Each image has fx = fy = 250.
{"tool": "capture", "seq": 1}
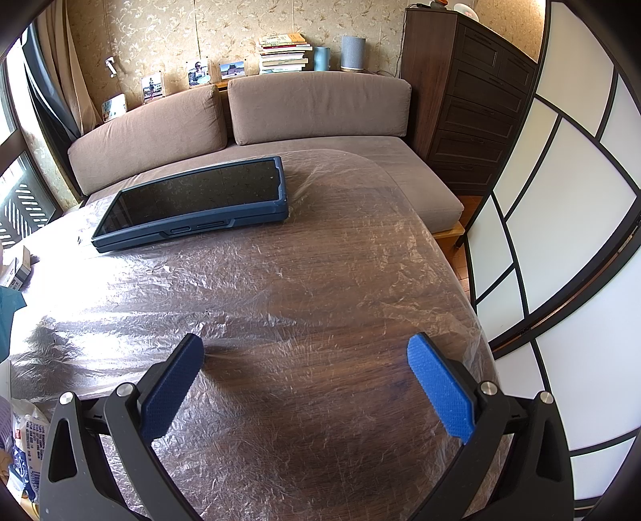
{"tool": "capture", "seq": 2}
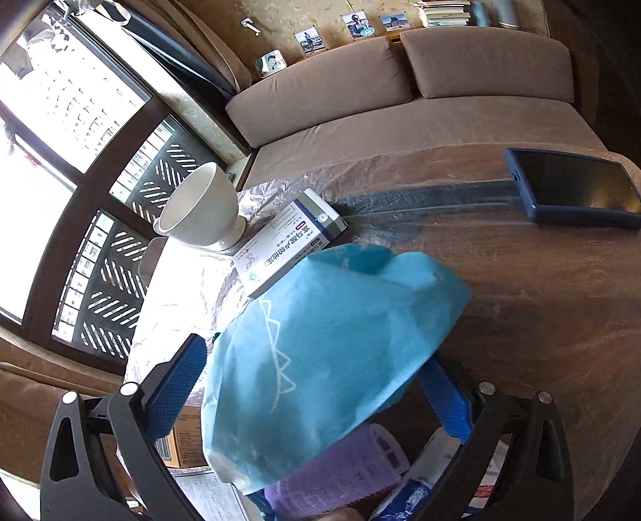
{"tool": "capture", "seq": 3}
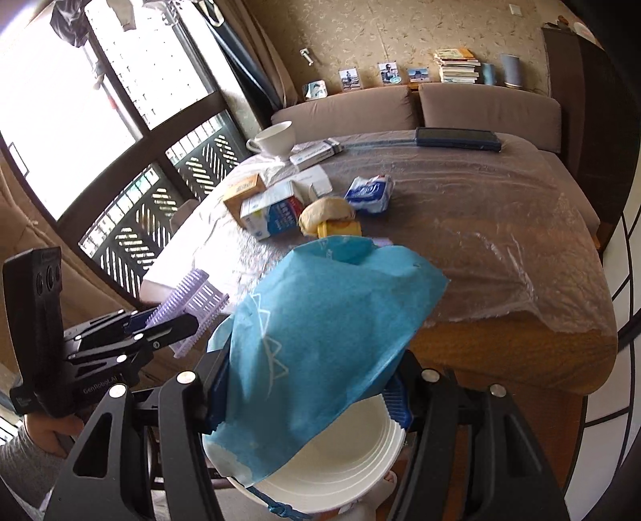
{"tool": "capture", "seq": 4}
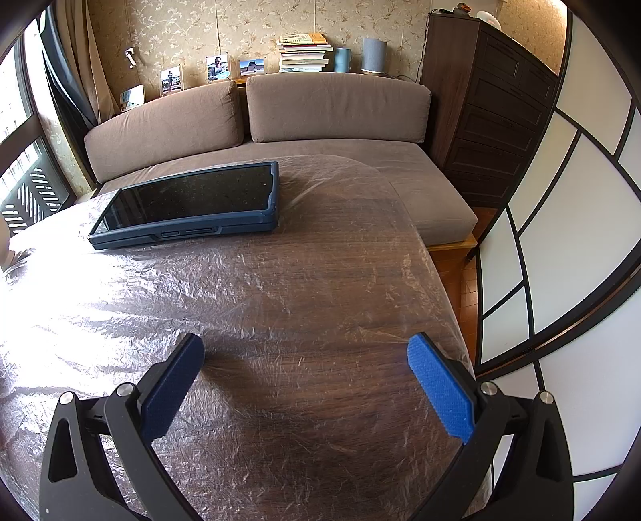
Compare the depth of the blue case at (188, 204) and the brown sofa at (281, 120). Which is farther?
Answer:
It's the brown sofa.
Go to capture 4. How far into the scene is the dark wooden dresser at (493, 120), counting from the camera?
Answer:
Somewhere near 0.868 m.
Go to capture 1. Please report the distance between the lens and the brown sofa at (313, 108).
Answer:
That's 1.003 m.
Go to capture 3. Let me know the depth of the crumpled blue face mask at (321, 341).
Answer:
About 0.072 m.
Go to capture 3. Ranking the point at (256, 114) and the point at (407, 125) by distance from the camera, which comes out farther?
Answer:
My answer is the point at (256, 114).
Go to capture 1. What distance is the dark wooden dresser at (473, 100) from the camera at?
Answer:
The dark wooden dresser at (473, 100) sits about 0.873 m away.
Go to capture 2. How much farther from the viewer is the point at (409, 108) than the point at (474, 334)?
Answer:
Estimated 0.757 m.
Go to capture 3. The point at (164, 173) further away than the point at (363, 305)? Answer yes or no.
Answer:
Yes
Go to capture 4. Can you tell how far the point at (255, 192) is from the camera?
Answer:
It's about 0.150 m away.
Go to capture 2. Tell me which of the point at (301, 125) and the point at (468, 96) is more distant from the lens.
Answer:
It's the point at (301, 125).
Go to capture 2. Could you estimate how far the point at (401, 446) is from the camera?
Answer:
That's 0.103 m.
